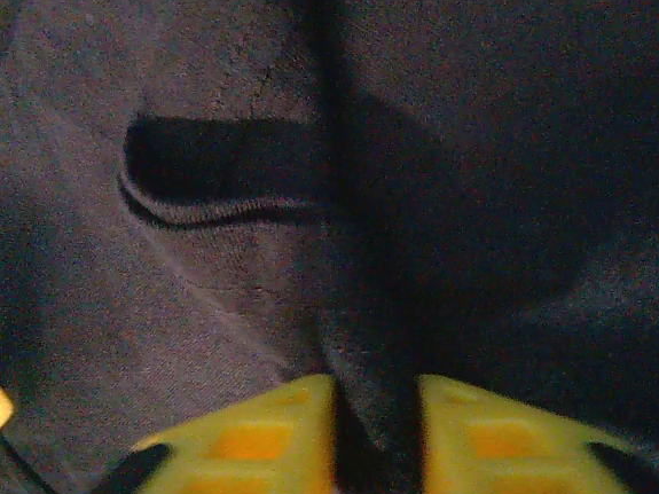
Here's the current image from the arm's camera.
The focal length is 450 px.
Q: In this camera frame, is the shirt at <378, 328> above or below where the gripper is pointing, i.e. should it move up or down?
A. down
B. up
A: B. up
